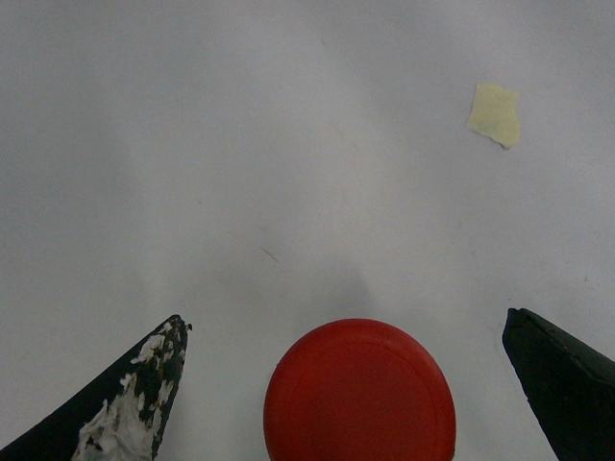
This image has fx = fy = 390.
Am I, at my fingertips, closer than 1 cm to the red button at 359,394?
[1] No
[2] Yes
[1] No

